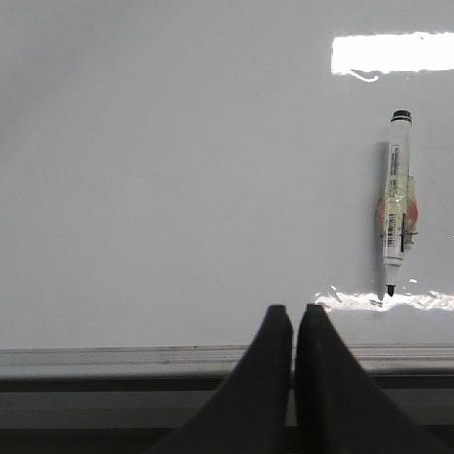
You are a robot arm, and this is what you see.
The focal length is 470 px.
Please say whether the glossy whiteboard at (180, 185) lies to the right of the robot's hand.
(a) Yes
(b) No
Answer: b
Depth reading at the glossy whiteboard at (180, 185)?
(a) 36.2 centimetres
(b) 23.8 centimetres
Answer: a
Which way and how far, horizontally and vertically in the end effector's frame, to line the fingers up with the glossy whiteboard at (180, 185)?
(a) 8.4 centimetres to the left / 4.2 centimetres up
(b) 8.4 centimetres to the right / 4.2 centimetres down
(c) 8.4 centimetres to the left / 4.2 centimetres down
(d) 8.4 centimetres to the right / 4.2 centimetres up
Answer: c
